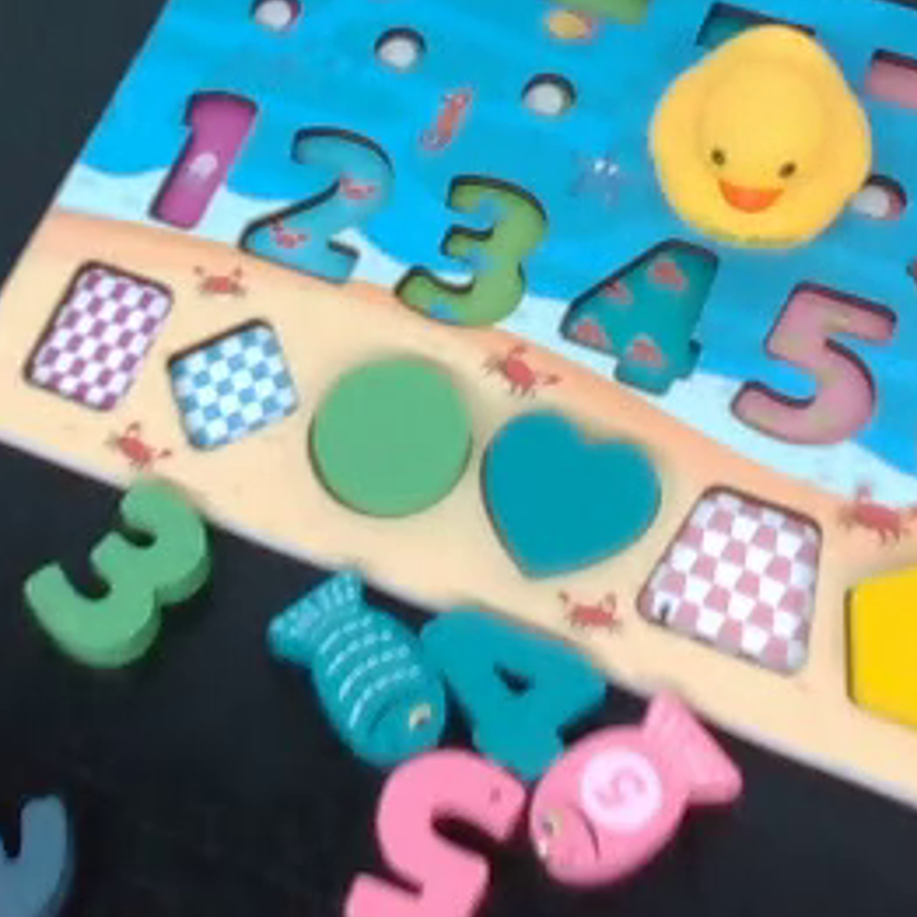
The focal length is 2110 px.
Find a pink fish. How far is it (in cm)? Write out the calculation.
Pixel: (621, 785)
Edge pixels: (539, 854), (706, 733)
Apparent size = sqrt((706 - 539)^2 + (854 - 733)^2) = 206 px
True size: about 4.0 cm
Distance from the camera = focal length * true size / apparent size = 2110 * 4.0 / 206 = 41.0 cm
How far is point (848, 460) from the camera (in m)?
0.45
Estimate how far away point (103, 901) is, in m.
0.41
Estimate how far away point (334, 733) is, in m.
0.43
